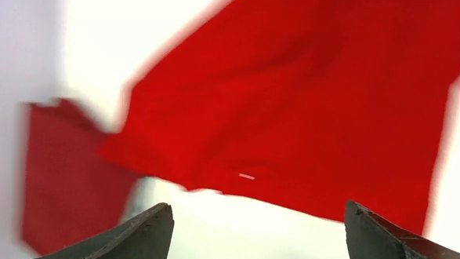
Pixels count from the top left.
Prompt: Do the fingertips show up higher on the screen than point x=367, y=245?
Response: yes

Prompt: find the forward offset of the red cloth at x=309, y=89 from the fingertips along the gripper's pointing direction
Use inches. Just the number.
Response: 7.1

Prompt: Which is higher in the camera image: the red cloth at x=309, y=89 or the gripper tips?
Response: the red cloth at x=309, y=89

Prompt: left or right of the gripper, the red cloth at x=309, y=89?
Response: right

